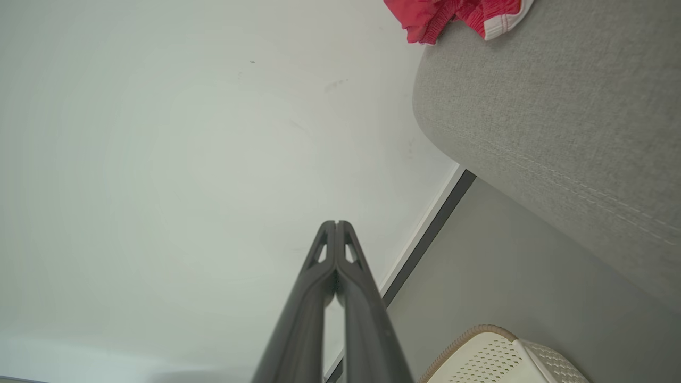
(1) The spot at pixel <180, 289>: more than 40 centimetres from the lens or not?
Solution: Yes
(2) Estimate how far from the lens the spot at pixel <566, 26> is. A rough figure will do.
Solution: 16 centimetres
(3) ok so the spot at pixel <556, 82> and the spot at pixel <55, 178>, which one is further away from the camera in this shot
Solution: The spot at pixel <55, 178>
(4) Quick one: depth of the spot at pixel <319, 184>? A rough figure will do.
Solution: 64 centimetres
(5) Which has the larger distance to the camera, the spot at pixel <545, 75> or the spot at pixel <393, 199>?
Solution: The spot at pixel <393, 199>
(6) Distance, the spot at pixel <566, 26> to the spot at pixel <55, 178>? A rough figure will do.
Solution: 89 centimetres
